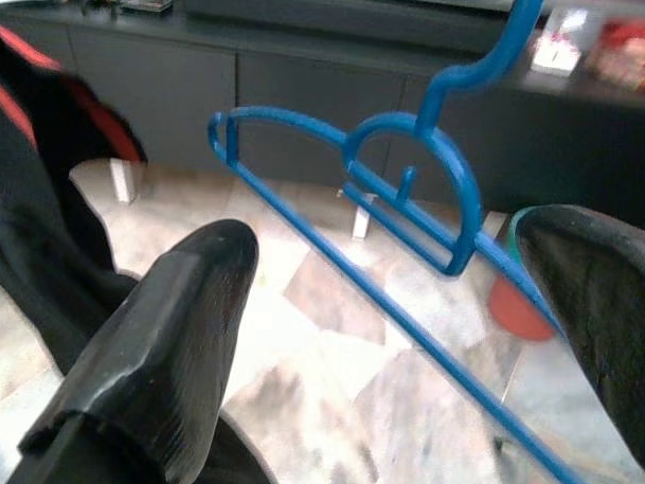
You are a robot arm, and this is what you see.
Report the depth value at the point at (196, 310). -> ~6.5 centimetres.
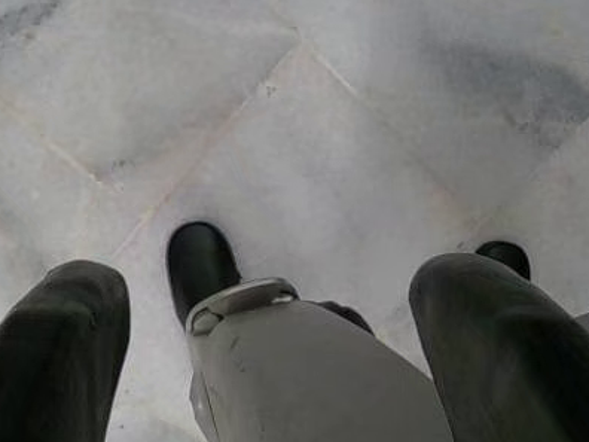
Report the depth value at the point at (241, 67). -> ~62.0 centimetres.
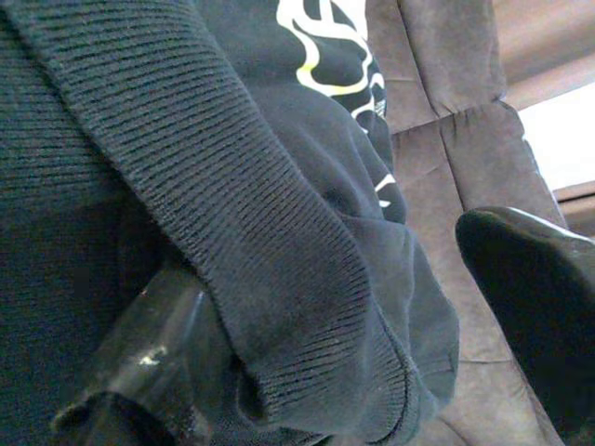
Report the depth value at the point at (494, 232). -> ~8.5 centimetres.
